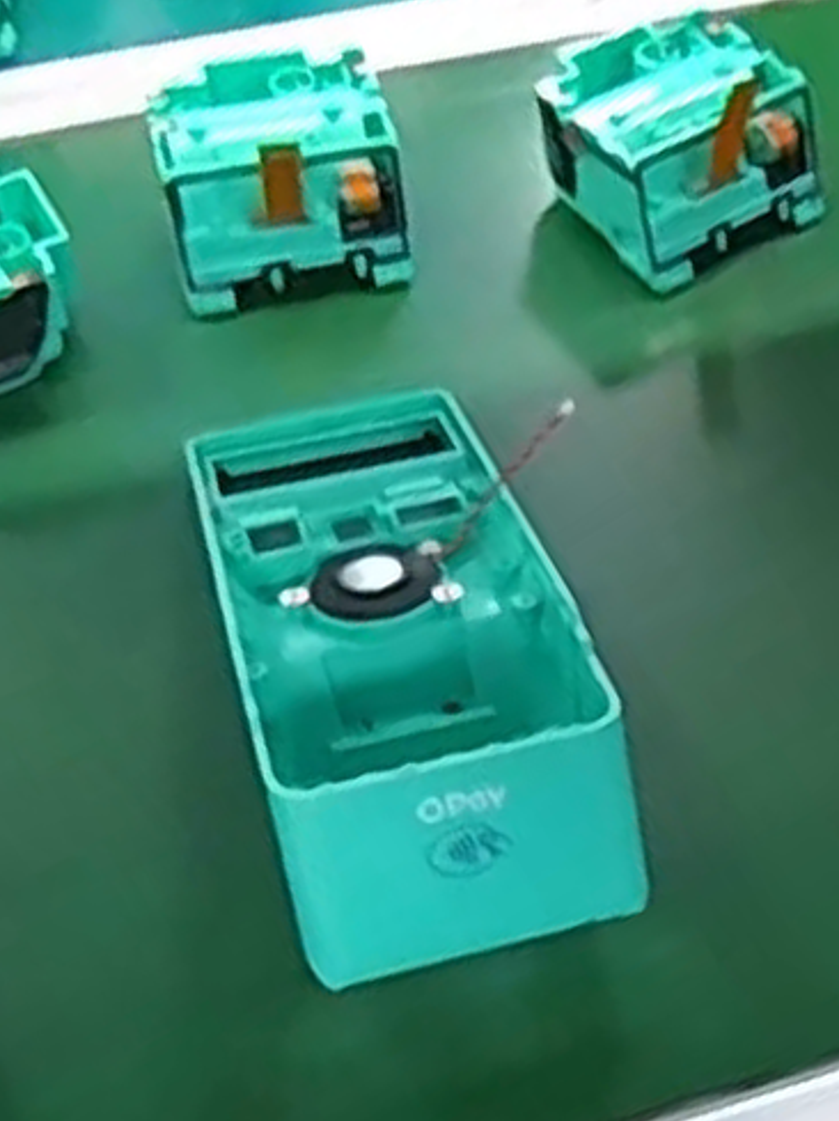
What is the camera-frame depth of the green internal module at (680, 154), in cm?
52.4
